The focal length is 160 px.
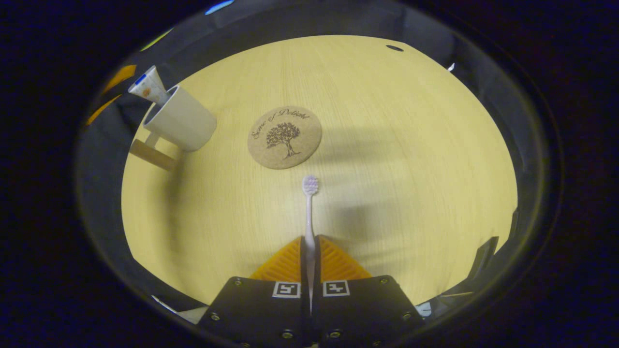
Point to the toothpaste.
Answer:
[147, 87]

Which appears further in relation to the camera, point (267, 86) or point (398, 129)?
point (267, 86)

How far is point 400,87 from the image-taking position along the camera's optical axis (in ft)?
0.60

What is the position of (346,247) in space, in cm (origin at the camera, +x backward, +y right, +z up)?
(-14.3, 3.8, -8.2)

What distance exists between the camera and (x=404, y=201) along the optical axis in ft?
0.48

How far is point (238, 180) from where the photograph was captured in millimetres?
178

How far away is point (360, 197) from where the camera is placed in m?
0.15

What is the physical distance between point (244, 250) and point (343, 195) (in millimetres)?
137

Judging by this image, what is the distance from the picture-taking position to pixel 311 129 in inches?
6.94

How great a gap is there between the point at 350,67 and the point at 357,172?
8.92 inches

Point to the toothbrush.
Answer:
[309, 212]

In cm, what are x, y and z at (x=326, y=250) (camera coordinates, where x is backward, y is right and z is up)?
(-11.6, 1.4, -6.9)

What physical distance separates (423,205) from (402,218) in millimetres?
32

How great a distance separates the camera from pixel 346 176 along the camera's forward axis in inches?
6.36

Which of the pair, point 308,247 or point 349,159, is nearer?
point 308,247

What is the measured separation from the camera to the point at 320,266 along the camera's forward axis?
0.09m

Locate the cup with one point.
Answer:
(181, 121)

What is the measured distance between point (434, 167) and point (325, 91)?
193 mm

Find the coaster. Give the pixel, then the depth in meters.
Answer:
(285,137), 0.177 meters

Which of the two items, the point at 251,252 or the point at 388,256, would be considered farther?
the point at 251,252

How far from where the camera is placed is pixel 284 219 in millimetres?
159
